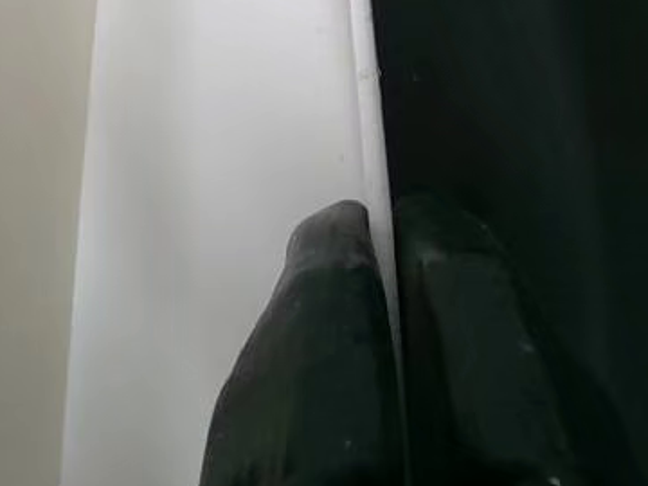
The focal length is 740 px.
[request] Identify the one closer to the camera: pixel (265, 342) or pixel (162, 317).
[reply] pixel (265, 342)
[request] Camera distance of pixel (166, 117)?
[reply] about 5.6 in
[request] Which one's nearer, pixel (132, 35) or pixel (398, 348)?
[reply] pixel (398, 348)
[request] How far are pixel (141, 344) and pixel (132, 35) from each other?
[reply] about 2.6 in
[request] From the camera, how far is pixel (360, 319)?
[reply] about 2.7 in
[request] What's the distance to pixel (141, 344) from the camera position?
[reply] about 5.0 in
